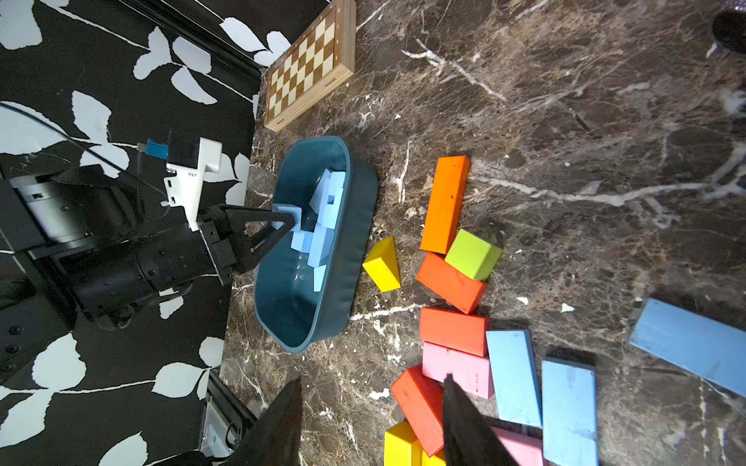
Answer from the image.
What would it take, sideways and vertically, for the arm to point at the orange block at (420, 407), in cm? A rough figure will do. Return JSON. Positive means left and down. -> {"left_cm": -4, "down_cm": 14}
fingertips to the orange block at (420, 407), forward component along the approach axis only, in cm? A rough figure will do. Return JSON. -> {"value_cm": 8}
